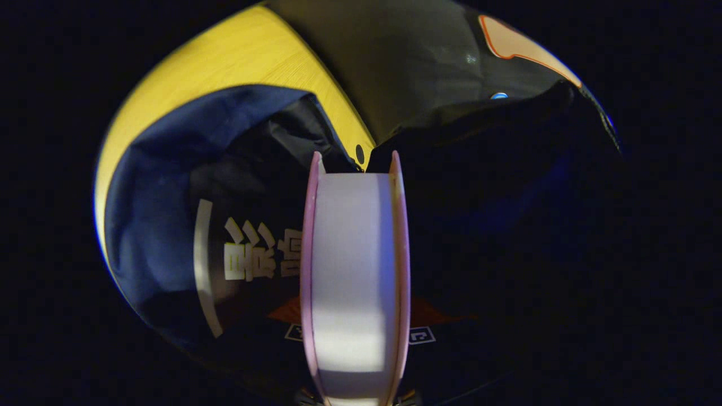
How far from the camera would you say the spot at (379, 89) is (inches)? Somewhere near 9.5 in.
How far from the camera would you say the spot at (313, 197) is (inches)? Somewhere near 3.1 in.
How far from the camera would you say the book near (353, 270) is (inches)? Somewhere near 2.7 in.
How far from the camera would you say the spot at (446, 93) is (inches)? Somewhere near 8.3 in.
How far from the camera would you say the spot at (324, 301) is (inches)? Somewhere near 2.5 in.
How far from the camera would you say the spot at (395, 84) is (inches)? Somewhere near 8.9 in.
